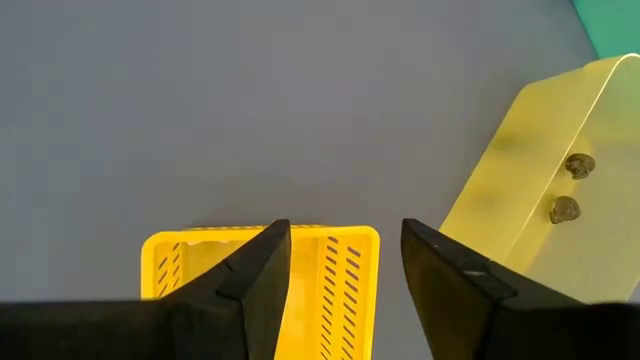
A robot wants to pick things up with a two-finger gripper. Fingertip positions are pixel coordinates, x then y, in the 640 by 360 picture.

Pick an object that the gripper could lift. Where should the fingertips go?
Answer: [[138, 210], [202, 251]]

